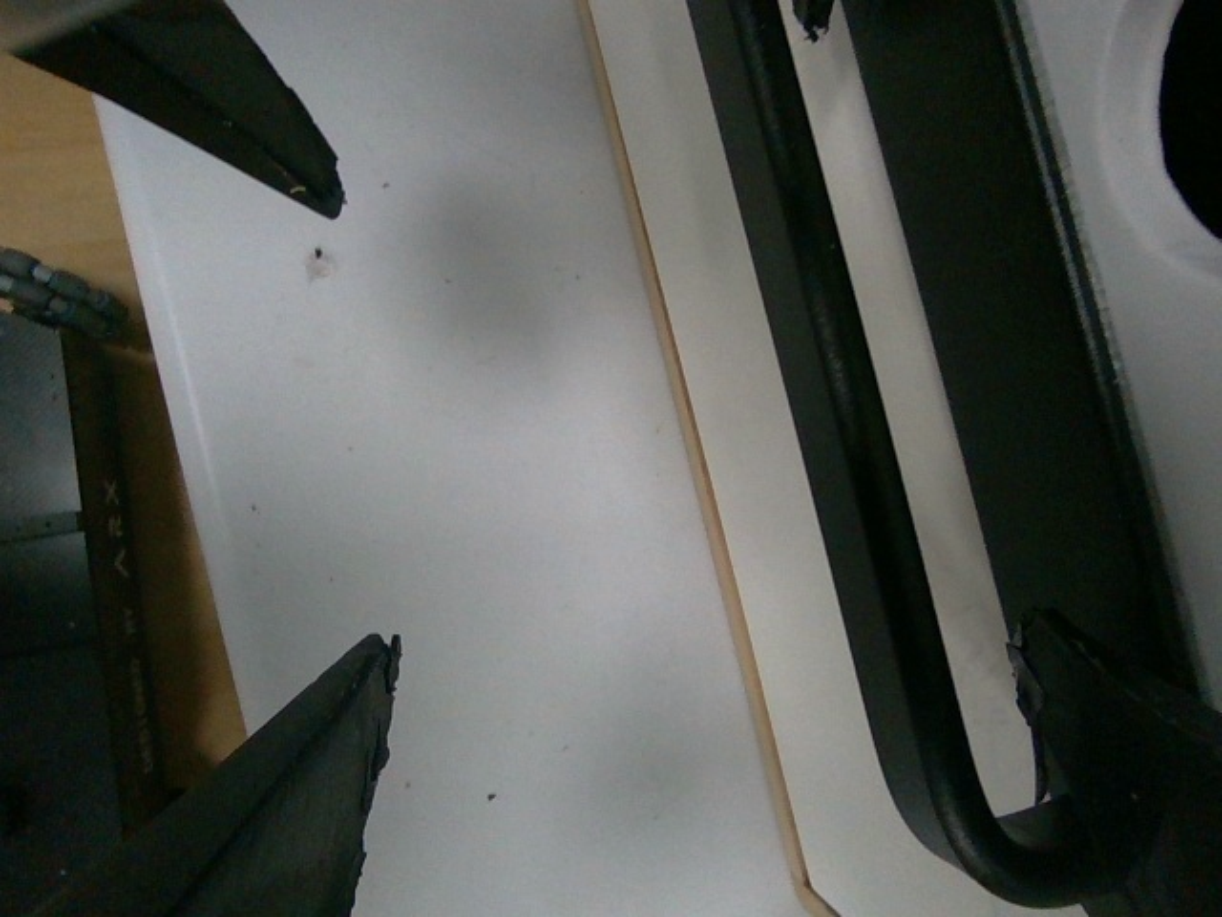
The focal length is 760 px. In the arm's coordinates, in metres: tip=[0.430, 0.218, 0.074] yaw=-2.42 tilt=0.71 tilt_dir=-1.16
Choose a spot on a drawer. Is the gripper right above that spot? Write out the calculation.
Drawer: pixel (1131, 325)
Where the gripper would land: (510, 599)
Error right in the image ≈ 0.049 m
Error up in the image ≈ 0.039 m
Image right, in the arm's axes = (cos(yaw), sin(yaw)) = (cos(-2.42), sin(-2.42)) = (-0.751, -0.661)
Image up, in the arm's axes = (-sin(yaw), cos(yaw)) = (0.661, -0.751)
Move = error right × image right + error up × image up = 0.049 × (-0.751, -0.661) + 0.039 × (0.661, -0.751) = (-0.011, -0.062) m
New position = tip + move = (0.430, 0.218) + (-0.011, -0.062) = (0.419, 0.156) m
Distance to move = √((-0.011)² + (-0.062)²) = 0.063 m
Lined up (within 0.02 m)? 0.063 ≥ 0.02, so no
